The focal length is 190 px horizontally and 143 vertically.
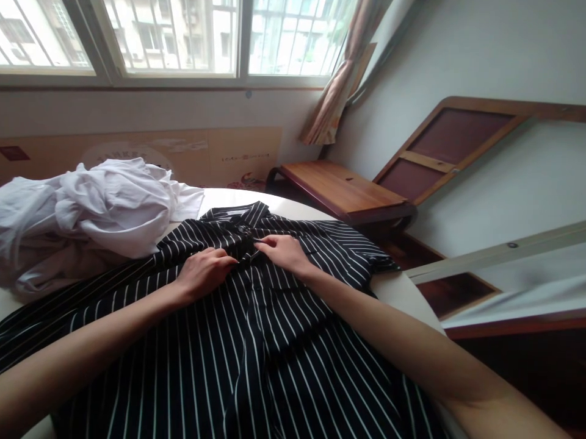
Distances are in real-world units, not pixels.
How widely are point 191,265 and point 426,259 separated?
57.81 inches

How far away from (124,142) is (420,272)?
1.639 m

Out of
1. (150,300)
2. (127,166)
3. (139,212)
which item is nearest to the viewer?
(150,300)

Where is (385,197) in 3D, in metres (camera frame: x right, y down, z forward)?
(0.475, -0.159, 1.259)

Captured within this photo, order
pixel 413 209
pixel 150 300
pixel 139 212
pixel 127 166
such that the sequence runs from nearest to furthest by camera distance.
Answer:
pixel 150 300 < pixel 139 212 < pixel 127 166 < pixel 413 209

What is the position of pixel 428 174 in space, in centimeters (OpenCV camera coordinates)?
(69.7, -32.4, 132.9)

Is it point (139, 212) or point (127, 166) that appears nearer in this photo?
point (139, 212)

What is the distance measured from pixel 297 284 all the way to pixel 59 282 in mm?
395

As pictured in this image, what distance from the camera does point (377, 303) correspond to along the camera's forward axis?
29.4 centimetres

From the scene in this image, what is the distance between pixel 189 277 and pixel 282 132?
1.521 meters

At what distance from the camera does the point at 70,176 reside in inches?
10.24

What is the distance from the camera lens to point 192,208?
0.489m

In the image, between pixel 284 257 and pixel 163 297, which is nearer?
pixel 163 297

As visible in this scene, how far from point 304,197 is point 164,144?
0.960 metres

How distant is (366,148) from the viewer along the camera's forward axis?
62.09 inches

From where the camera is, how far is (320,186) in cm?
125.3

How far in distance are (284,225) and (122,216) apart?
13.63 inches

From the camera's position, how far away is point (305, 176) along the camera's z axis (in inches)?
51.70

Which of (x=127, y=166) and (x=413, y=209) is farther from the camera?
(x=413, y=209)

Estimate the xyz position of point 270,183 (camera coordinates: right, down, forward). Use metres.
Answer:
(-0.173, -0.379, 1.540)

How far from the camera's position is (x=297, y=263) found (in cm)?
33.3

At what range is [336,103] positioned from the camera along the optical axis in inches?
52.03

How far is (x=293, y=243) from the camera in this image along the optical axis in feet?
1.199
